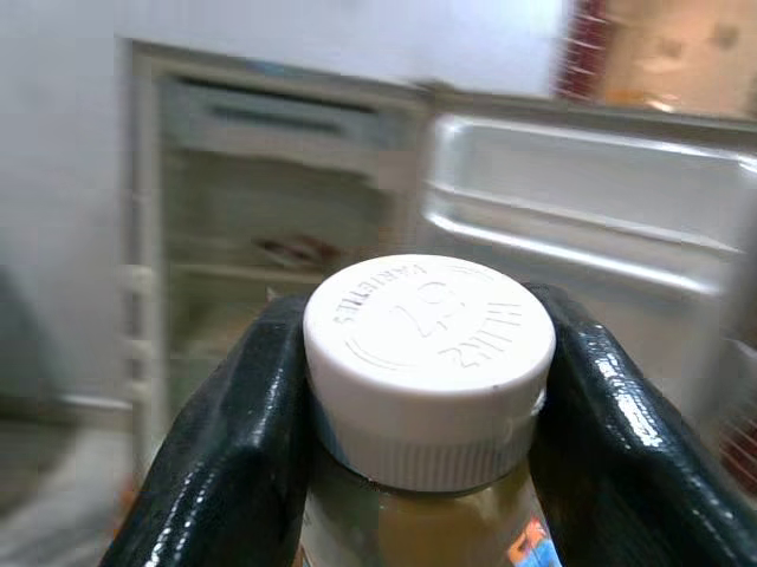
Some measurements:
The true width of the white screw cap is 3.2 centimetres.
